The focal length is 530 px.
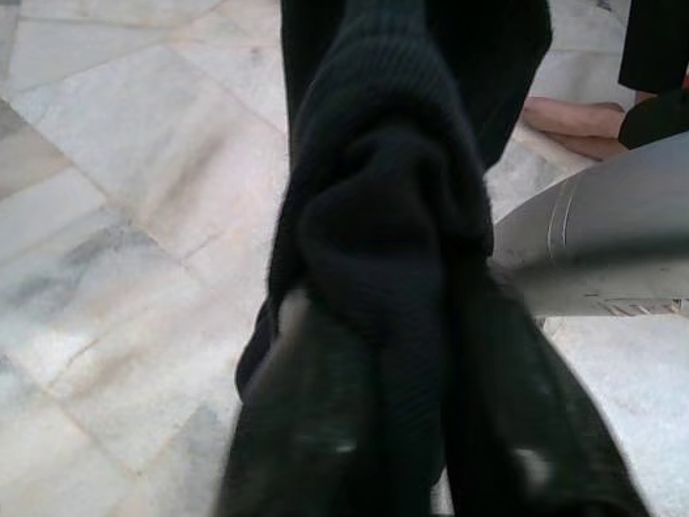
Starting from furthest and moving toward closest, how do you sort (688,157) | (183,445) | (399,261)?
(183,445), (688,157), (399,261)

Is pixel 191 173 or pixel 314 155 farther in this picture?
pixel 191 173

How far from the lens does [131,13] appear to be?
1.17 metres

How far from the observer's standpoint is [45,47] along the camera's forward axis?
3.656ft

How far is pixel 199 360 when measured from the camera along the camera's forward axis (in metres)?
0.83

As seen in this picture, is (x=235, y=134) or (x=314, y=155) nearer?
(x=314, y=155)

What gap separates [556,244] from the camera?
35.3cm

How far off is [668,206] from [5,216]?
1009mm

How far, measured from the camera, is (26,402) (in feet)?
2.62

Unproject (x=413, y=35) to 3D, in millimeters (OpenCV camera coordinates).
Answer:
(10, -32, 75)

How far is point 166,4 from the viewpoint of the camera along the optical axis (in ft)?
3.90

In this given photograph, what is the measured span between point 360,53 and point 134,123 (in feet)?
3.51

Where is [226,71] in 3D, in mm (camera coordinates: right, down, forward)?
(-244, -391, 1106)

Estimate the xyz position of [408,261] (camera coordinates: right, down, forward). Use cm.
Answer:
(0.9, 0.0, 7.0)

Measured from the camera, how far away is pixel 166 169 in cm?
99.1

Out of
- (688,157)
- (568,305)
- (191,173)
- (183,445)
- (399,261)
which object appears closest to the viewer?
(399,261)

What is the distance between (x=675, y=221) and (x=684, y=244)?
0.044 feet

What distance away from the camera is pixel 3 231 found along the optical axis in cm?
92.7

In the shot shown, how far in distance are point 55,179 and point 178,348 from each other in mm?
411

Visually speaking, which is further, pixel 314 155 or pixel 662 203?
pixel 662 203

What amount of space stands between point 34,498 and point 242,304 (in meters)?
0.38

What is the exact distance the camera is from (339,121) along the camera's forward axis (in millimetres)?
73
